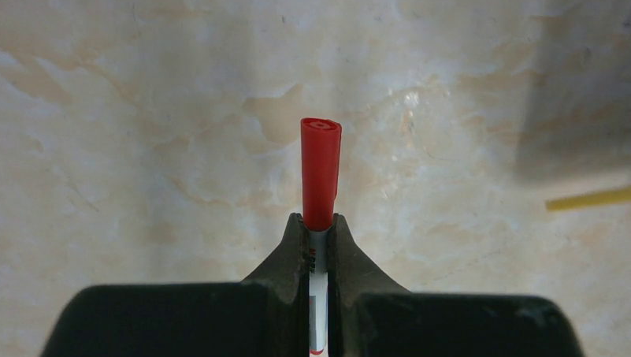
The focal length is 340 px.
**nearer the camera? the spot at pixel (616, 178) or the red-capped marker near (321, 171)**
The red-capped marker near (321, 171)

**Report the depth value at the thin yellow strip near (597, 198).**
190 mm

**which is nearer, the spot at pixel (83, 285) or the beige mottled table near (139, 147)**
The beige mottled table near (139, 147)

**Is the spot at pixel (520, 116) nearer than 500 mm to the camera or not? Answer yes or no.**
Yes

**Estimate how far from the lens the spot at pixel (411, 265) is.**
226 mm

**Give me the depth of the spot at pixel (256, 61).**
163 mm

